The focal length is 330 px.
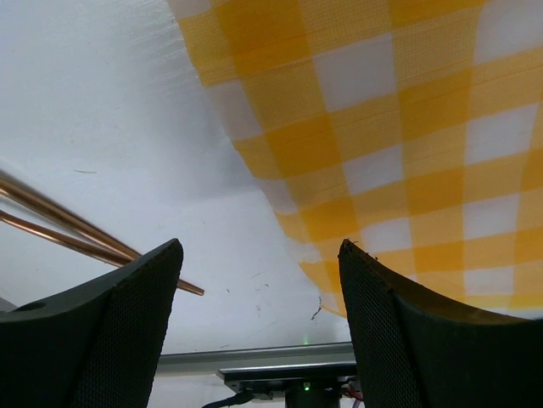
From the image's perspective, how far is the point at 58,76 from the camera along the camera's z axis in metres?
0.14

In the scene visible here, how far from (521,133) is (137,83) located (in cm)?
16.1

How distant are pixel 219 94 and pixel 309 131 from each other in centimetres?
3.8

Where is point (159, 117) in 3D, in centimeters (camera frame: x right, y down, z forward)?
(-5.0, -4.0, 14.9)

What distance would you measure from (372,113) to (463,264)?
0.12 metres

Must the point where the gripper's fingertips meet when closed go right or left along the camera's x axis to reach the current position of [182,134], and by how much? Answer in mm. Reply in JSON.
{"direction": "left", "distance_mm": 35}

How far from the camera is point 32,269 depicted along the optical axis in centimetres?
25.0

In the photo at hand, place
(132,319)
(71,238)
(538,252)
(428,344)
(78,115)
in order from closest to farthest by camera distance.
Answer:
(428,344), (132,319), (78,115), (538,252), (71,238)

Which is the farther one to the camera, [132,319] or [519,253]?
[519,253]

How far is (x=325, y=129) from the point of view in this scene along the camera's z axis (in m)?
0.14

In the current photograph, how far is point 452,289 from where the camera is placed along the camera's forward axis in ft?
0.68

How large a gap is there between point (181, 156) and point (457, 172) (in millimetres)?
131

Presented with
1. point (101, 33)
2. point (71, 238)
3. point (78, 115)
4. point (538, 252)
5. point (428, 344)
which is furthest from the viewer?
point (71, 238)

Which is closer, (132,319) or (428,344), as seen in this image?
(428,344)

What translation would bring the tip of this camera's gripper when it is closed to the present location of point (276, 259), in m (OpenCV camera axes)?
(0.009, 0.019, 0.074)

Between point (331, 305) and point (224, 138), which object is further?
point (331, 305)

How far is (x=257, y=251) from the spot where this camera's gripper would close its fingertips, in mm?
69

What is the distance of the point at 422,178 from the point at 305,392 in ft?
0.97

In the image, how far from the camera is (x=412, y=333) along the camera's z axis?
2.77 inches

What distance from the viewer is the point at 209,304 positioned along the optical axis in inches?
10.86

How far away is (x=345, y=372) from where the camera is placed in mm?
360

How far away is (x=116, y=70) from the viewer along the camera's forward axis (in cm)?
13.4

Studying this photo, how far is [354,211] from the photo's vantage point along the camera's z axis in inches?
6.65

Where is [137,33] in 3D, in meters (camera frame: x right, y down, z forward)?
(-0.050, -0.065, 0.123)

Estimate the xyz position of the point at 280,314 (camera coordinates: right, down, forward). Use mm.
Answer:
(8, 90, 282)

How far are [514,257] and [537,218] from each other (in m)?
0.03

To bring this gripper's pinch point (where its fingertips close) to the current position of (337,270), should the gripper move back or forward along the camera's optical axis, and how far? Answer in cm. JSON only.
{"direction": "forward", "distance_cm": 5.1}
